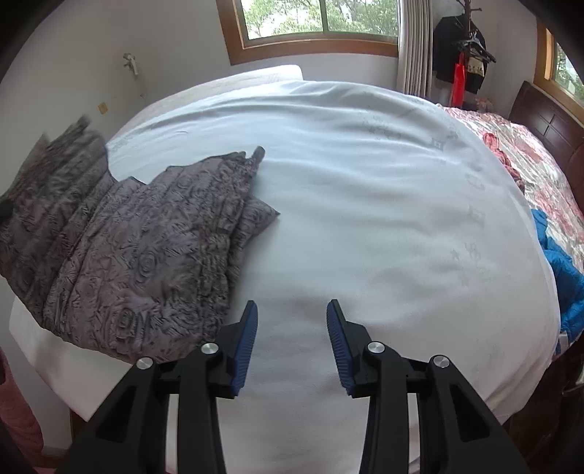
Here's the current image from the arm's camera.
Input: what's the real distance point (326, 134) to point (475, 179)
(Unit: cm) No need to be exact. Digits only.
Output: 25
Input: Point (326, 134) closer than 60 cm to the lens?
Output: yes
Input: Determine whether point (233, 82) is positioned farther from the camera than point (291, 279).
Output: yes
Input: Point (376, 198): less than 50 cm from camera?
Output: yes
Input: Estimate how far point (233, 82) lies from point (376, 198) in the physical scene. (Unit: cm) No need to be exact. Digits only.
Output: 95
